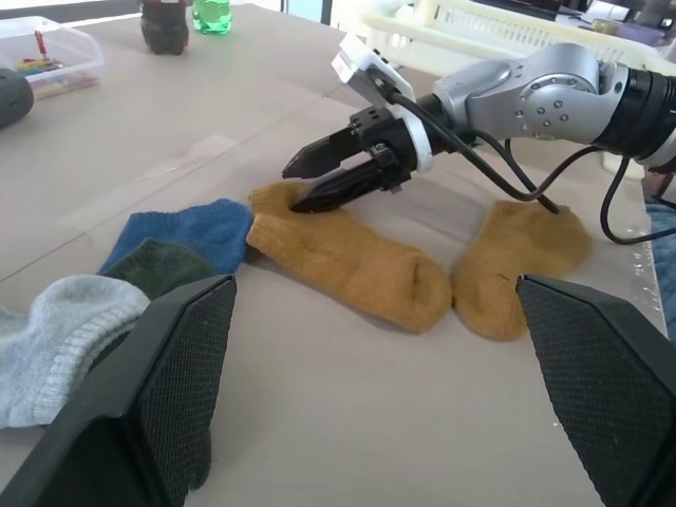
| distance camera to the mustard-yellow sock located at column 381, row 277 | 27 centimeters |
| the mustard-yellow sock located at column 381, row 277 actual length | 16 centimeters |
